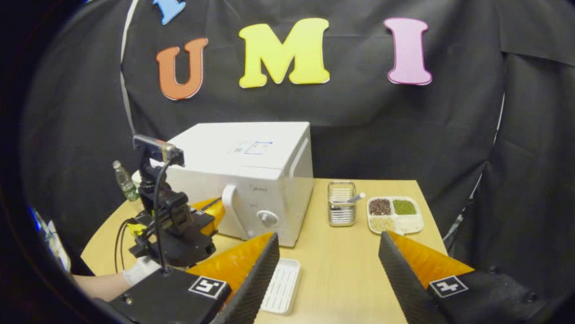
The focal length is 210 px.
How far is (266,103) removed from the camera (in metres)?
0.797

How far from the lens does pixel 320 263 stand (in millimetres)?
434

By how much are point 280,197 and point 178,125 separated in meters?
0.823

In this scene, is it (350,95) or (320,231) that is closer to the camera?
(320,231)

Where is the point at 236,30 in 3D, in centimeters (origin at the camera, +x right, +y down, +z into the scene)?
(-24.1, -60.1, 65.8)

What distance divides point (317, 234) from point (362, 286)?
20.9cm

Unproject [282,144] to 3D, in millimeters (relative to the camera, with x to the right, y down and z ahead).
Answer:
(-12, -48, 493)

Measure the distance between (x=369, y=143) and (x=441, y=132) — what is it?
0.299 m

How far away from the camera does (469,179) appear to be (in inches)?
25.89

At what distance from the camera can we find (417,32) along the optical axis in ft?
1.509

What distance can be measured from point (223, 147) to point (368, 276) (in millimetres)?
493

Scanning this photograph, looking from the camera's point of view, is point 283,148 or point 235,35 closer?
point 283,148

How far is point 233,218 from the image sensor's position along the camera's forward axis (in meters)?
0.416

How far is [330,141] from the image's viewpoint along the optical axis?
2.571 ft

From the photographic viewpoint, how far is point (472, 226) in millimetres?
673

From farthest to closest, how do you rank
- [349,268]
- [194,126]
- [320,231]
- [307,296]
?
1. [194,126]
2. [320,231]
3. [349,268]
4. [307,296]

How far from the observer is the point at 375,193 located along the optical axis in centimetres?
66.2

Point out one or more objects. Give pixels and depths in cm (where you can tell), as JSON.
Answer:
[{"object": "white ribbed tray", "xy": [282, 286], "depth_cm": 37.4}, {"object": "pale wood-grain table", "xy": [351, 279], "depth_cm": 37.3}, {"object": "wire mesh basket", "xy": [341, 203]}, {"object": "divided white dish", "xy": [394, 214], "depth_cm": 53.2}]
